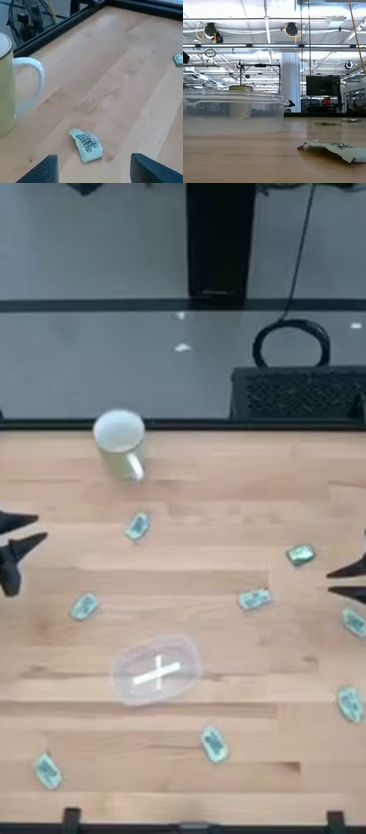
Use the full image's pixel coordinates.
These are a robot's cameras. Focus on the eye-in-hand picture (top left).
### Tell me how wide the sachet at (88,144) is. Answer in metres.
0.030 m.

